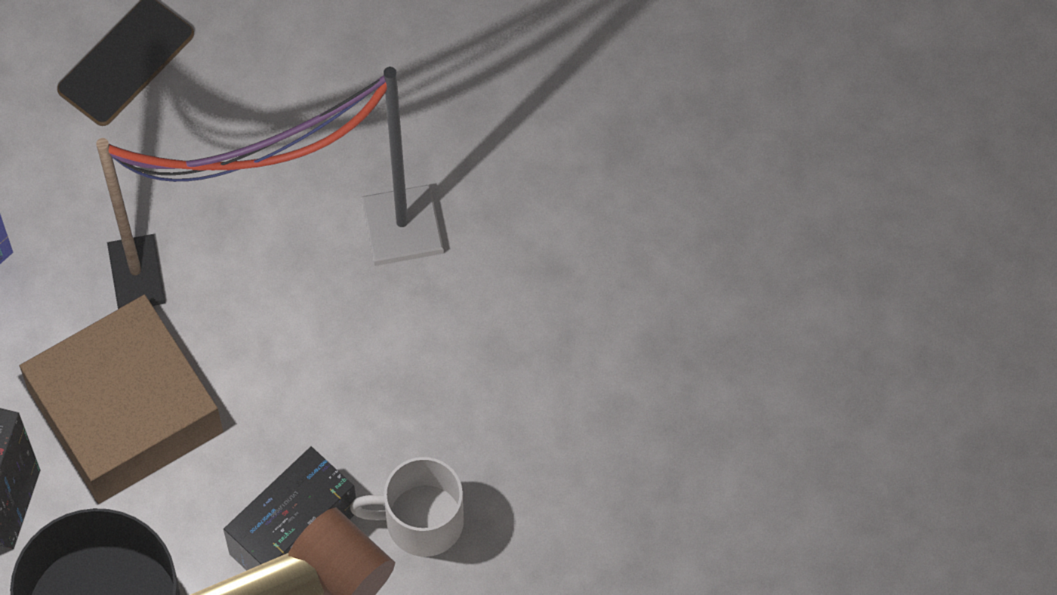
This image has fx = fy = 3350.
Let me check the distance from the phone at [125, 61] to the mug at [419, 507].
Around 0.63 meters
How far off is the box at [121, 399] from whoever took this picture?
Around 3.53 meters
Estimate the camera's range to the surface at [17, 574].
Around 3.44 meters
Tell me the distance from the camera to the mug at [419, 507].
Around 3.55 meters
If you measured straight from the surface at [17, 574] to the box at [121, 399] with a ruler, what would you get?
Around 0.22 meters
